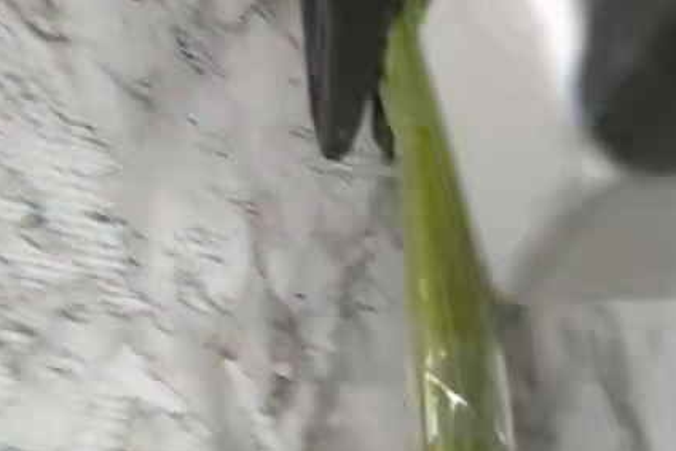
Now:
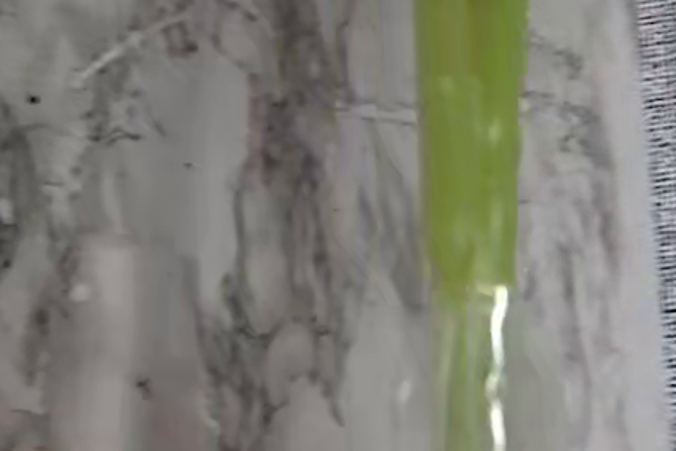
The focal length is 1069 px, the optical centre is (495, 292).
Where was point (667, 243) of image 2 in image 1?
out of view
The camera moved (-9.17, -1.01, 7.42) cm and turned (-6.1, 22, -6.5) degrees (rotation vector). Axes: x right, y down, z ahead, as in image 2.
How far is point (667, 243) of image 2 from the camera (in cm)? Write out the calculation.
Same point in image 1: out of view, so can't triangulate
Depth ≈ 61.2 cm
